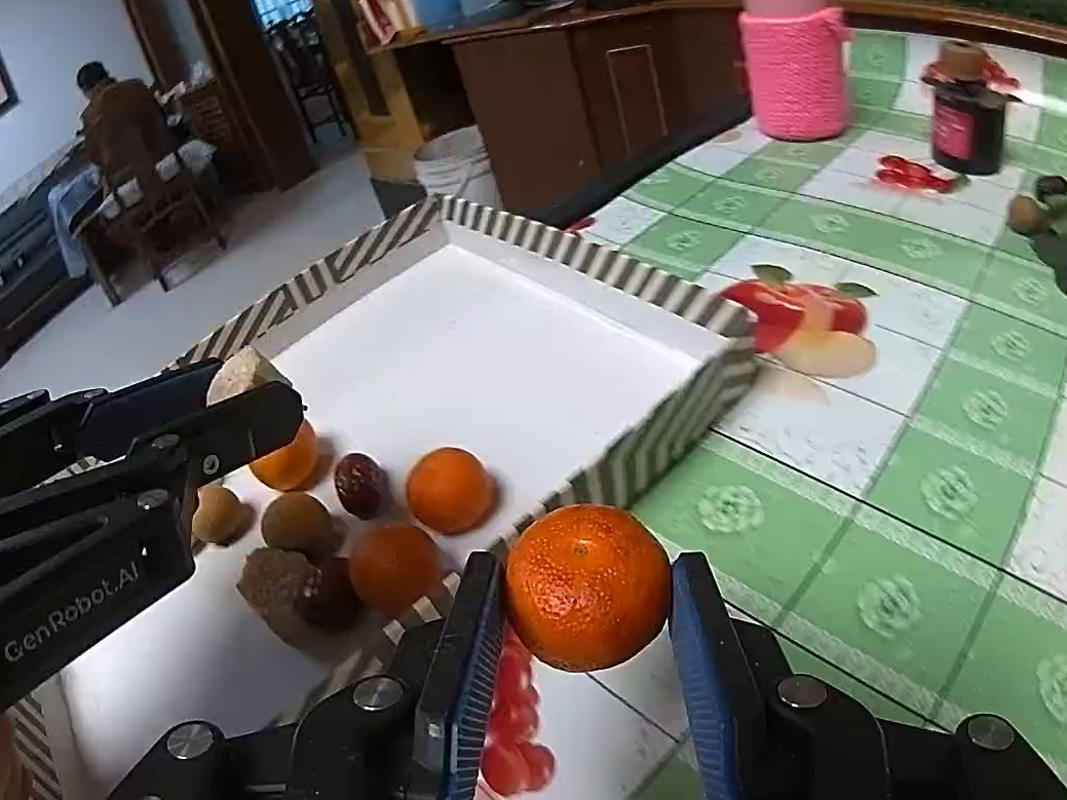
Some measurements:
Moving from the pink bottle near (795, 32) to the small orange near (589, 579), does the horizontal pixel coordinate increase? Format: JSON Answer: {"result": "no"}
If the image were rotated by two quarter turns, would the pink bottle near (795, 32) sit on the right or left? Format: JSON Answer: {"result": "left"}
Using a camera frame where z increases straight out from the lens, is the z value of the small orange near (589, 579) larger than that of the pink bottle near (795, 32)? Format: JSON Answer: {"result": "no"}
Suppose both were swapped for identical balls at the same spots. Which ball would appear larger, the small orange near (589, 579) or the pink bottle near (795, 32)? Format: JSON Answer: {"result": "the small orange"}
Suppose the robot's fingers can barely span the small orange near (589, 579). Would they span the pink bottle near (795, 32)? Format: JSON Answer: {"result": "no"}
